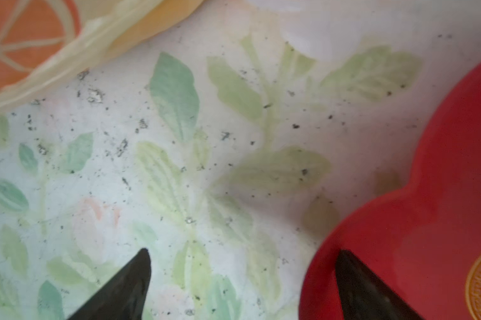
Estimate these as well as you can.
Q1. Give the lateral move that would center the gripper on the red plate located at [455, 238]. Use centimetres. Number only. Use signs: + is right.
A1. 10.7

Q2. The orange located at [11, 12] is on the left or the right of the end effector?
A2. left

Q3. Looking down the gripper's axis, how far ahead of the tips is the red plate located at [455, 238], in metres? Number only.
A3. 0.012

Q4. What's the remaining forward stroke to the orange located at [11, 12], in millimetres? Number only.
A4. 7

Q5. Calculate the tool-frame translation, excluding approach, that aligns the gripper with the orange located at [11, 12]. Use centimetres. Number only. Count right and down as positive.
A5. -6.3, -9.1

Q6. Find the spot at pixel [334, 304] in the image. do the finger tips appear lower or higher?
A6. higher

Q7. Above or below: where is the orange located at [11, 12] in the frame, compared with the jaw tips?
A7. above

